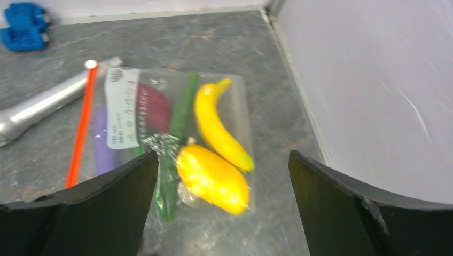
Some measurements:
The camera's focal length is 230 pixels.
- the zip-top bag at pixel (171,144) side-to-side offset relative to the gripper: 7 cm to the left
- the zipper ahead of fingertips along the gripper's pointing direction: 14 cm
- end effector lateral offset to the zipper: 22 cm to the left
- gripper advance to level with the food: 13 cm
